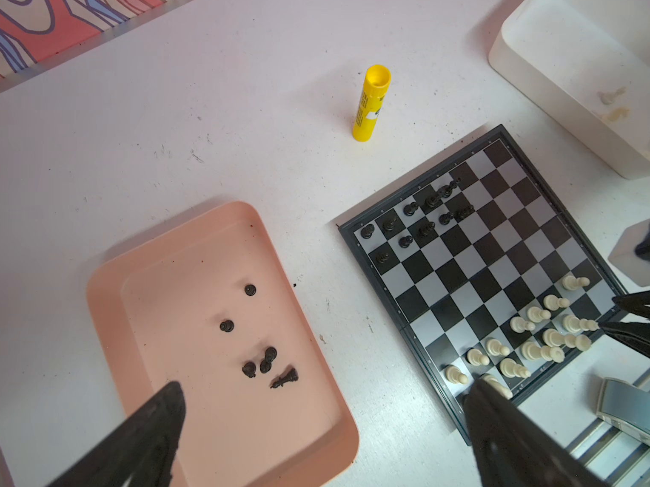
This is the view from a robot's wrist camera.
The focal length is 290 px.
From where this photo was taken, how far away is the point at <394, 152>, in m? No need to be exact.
~0.37m
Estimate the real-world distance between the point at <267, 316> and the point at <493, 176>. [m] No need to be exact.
~0.31m
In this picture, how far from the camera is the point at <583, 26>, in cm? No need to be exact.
~42cm
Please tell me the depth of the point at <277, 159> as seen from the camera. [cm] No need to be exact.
~36cm
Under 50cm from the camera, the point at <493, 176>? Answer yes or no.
yes
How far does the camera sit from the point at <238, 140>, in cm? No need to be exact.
~37cm
